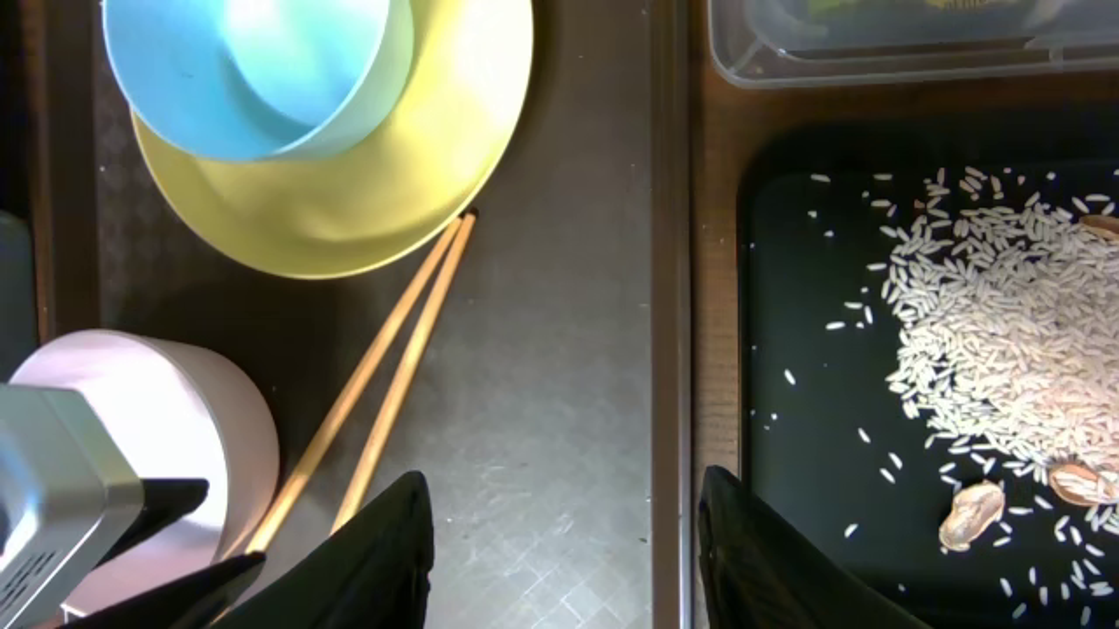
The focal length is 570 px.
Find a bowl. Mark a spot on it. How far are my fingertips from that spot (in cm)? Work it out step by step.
Where the fingertips would meet: at (552, 520), depth ~ 9.5 cm
Bowl: at (263, 79), depth ~ 25.6 cm
Ahead = object depth - fingertip depth = 25.6 - 9.5 = 16.1 cm
Right of the fingertips ~ -13.2 cm
Down from the fingertips ~ -14.1 cm
Straight-line distance = sqrt(ahead**2 + right**2 + down**2) = sqrt(16.1**2 + (-13.2)**2 + (-14.1)**2) = 25.1 cm
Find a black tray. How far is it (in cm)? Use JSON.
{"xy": [810, 465], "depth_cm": 21.9}
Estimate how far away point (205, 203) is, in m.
0.25
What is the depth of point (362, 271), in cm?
25.4
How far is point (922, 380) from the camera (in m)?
0.21
